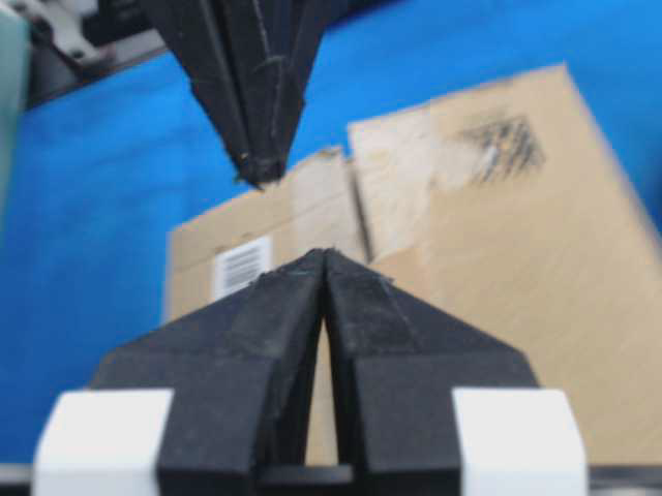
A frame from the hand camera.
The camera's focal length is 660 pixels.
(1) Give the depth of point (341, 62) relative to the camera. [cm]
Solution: 52.1
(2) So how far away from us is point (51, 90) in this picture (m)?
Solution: 0.694
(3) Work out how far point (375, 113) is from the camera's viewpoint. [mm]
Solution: 477
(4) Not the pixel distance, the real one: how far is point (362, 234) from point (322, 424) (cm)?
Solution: 8.2
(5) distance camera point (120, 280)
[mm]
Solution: 494
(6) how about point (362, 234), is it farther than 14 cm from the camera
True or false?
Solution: True
